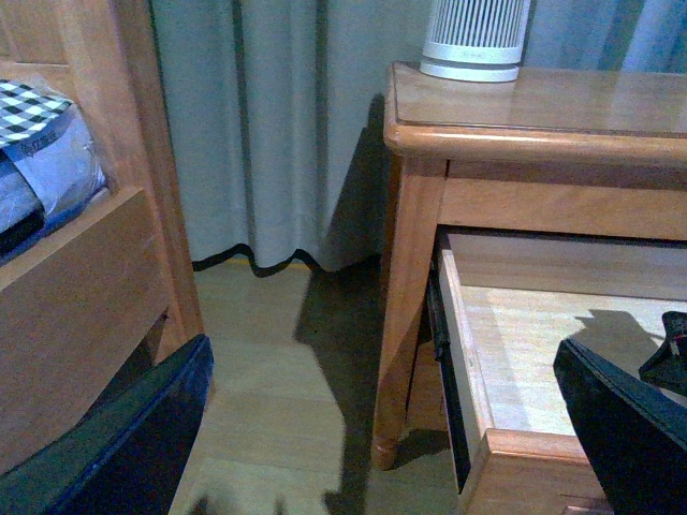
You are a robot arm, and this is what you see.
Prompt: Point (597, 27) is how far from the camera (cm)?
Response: 67.6 centimetres

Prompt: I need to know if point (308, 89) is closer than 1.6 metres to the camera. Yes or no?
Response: yes

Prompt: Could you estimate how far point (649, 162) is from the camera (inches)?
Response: 12.9 inches

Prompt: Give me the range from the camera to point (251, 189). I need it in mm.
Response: 896 millimetres

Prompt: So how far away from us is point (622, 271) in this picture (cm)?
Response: 39.7 centimetres

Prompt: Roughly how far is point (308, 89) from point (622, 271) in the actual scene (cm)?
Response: 61.4 centimetres

